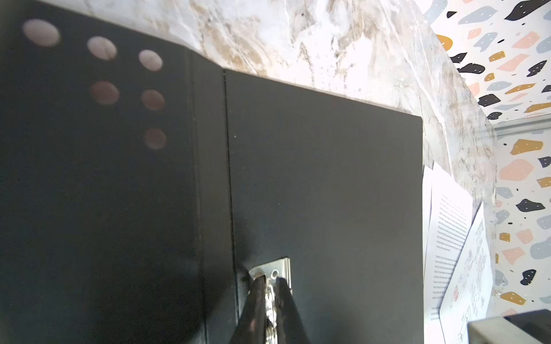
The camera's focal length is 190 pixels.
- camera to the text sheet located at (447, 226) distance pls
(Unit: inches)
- Around 11.5 in
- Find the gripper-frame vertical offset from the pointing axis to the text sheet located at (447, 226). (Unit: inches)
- 4.0 in down
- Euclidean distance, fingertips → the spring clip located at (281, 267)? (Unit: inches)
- Around 0.7 in
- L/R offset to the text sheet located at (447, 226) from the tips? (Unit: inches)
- 10.6 in right
